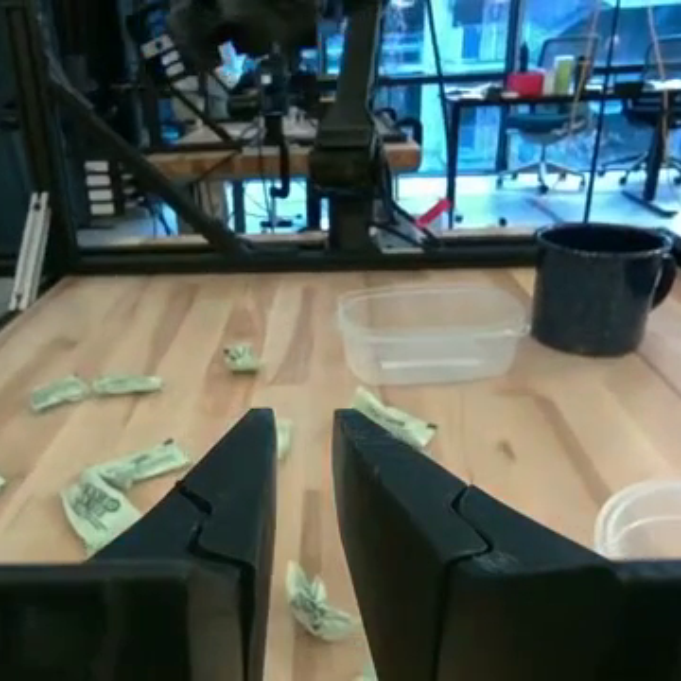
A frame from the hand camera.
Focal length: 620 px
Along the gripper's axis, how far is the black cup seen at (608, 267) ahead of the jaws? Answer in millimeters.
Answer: Around 358 mm
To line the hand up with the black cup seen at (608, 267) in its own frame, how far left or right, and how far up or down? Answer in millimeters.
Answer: Right: 255 mm and down: 59 mm
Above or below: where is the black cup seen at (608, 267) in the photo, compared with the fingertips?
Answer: Above
